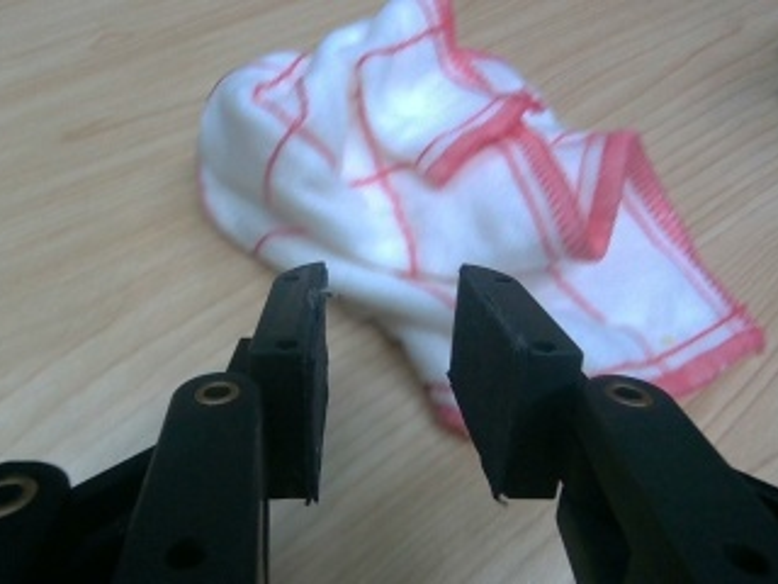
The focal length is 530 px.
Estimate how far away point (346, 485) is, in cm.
13.7
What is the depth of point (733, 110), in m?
0.223
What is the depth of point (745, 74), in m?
0.236
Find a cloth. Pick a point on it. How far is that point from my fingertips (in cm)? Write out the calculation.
Where the fingertips would meet: at (390, 322), depth ≈ 11.2 cm
Cloth: at (395, 164), depth ≈ 15.5 cm
Ahead = object depth − fingertip depth = 15.5 − 11.2 = 4.3 cm
Right of the fingertips ≈ 0.5 cm
Down from the fingertips ≈ -4.4 cm
Straight-line distance = √(ahead² + right² + down²) = √(4.3² + 0.5² + (-4.4)²) = 6.2 cm
